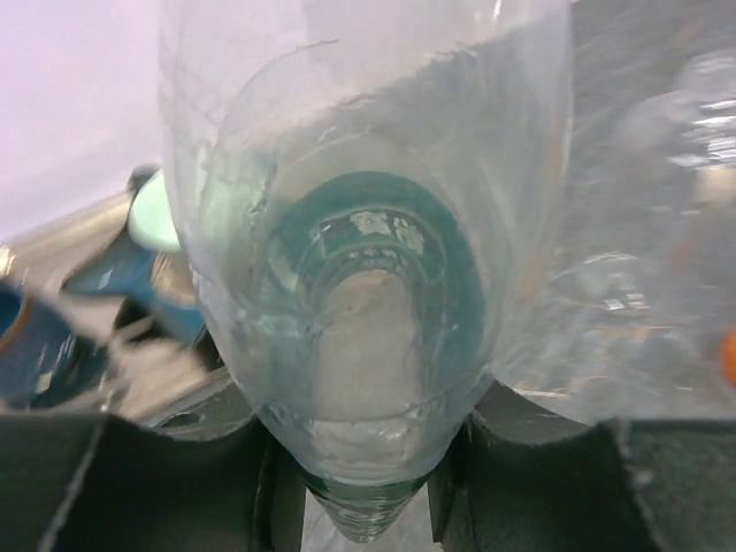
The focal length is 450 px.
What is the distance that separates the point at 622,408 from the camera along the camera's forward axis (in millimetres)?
287

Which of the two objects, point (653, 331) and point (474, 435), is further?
point (653, 331)

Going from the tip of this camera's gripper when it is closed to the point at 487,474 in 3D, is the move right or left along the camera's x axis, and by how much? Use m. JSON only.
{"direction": "right", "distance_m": 0.017}

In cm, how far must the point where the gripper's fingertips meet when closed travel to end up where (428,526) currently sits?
17.3

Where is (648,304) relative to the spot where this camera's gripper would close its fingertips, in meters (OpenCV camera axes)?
(0.203, 0.001, 0.180)

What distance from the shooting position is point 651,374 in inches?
11.71

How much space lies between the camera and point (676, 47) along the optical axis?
0.53 metres

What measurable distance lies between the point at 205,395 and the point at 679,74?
583mm

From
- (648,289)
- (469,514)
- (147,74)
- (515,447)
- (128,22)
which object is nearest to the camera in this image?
(515,447)

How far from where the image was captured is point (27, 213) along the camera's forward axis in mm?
463

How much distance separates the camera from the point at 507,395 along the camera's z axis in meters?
0.09

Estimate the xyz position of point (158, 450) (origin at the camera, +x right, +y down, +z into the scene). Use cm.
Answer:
(-2.0, 1.6, 4.2)

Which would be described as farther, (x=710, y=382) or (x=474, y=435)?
(x=710, y=382)

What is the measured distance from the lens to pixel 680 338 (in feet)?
1.02

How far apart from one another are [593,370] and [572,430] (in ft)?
0.88

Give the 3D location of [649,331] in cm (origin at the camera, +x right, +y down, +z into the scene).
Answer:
(19.4, 3.8, 31.6)

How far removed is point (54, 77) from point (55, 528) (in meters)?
0.50

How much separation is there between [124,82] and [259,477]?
1.584 ft

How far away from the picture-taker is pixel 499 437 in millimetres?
63

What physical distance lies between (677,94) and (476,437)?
55.3 centimetres

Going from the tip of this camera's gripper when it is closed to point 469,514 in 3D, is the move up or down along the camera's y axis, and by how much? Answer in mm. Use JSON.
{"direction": "down", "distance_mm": 20}

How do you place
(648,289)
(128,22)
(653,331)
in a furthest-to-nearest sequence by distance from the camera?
(128,22) → (648,289) → (653,331)

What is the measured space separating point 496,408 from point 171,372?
0.33m

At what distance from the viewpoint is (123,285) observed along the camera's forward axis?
0.37 m

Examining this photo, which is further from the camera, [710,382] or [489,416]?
[710,382]

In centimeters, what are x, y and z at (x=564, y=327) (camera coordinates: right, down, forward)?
(13.8, 3.6, 32.8)

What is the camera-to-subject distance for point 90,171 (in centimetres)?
47.0
